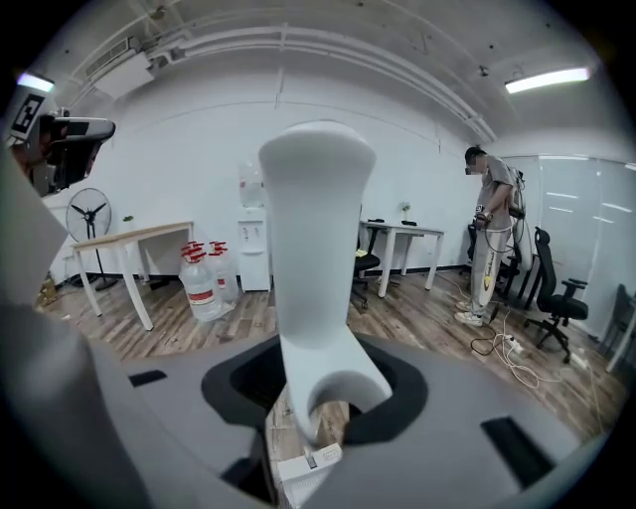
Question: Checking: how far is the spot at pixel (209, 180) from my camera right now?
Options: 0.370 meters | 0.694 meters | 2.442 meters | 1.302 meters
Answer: 1.302 meters

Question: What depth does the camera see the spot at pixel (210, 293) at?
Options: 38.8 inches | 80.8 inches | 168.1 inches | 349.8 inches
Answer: 38.8 inches

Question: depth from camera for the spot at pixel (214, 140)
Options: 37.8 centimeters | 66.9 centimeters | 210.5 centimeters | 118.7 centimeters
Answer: 118.7 centimeters

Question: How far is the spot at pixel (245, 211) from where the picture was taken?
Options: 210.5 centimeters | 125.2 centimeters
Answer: 125.2 centimeters

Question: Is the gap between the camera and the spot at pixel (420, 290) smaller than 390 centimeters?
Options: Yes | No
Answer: Yes

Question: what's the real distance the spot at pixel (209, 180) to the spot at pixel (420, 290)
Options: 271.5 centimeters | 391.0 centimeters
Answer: 271.5 centimeters

